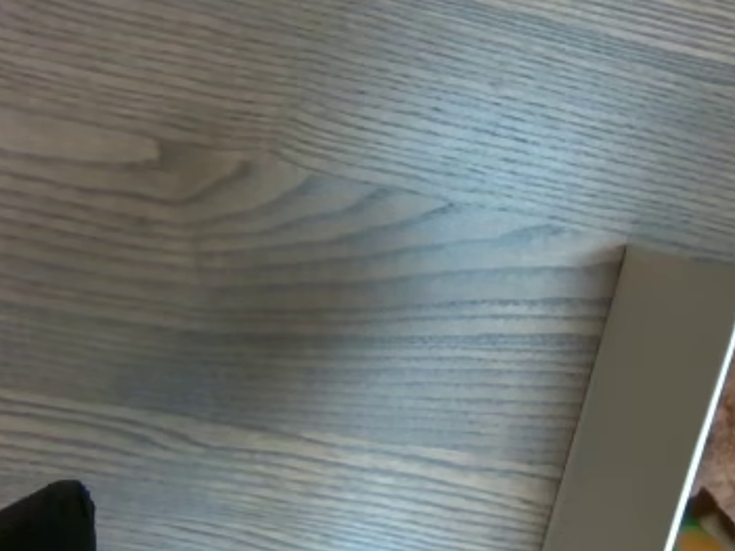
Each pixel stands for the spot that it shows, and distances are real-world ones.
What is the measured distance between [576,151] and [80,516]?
0.273 metres

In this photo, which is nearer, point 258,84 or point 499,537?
point 258,84

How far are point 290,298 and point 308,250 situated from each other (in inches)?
0.95

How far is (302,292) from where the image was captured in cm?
31.9

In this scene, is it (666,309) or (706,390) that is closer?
(706,390)

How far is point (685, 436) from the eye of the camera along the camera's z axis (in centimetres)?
23.6

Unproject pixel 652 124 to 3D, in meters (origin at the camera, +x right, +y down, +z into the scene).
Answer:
(0.136, -0.072, 0.312)

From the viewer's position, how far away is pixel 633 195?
0.317 m

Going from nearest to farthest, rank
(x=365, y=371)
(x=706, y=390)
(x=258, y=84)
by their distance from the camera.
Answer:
(x=706, y=390) → (x=258, y=84) → (x=365, y=371)

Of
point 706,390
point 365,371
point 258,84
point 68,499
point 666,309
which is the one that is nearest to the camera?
point 68,499

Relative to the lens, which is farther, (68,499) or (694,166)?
(694,166)

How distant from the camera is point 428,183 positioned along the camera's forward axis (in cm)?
31.3

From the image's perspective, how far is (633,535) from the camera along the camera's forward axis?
257 millimetres

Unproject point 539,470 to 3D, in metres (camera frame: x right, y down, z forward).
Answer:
(0.087, 0.098, 0.337)

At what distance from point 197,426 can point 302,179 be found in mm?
125

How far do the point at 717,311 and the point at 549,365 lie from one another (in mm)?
108

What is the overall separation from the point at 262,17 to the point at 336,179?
7.6 cm

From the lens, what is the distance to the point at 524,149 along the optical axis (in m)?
0.312

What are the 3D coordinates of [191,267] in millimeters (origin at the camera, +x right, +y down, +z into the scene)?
(-78, -4, 316)

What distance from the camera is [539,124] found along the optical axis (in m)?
0.311

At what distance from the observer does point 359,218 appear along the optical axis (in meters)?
0.315

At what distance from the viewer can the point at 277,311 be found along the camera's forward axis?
320mm

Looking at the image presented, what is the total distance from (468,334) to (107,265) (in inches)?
6.57
